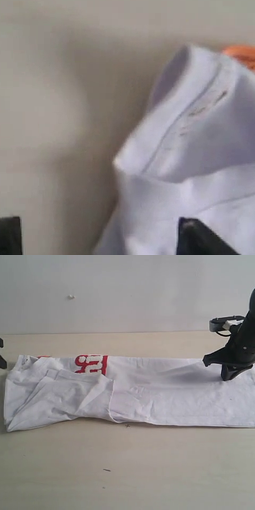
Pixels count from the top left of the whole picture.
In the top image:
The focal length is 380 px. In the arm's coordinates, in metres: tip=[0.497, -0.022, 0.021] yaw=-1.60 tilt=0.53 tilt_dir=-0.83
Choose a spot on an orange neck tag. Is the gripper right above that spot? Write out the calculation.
Orange neck tag: at (253, 55)
Going straight down, the gripper lands at: (60, 218)
Gap right in the image ~ 0.105 m
Gap up in the image ~ 0.079 m
Image right, in the arm's axes = (cos(yaw), sin(yaw)) = (cos(-1.60), sin(-1.60)) = (-0.029, -1.000)
Image up, in the arm's axes = (-sin(yaw), cos(yaw)) = (1.000, -0.029)
Move = gap right * image right + gap up * image up = 0.105 * (-0.029, -1.000) + 0.079 * (1.000, -0.029) = (0.076, -0.107) m
Target = tip + move = (0.497, -0.022) + (0.076, -0.107) = (0.573, -0.129) m
Length of the move = sqrt(0.076**2 + (-0.107)**2) = 0.131 m
Lined up (within 0.02 m)? 0.131 >= 0.02, so no
